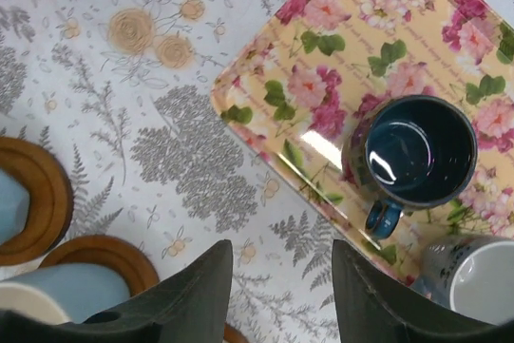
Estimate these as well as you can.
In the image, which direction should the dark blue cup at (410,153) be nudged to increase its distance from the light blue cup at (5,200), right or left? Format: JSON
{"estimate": "right"}
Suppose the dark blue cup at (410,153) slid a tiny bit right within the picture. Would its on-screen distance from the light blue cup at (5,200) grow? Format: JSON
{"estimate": "yes"}
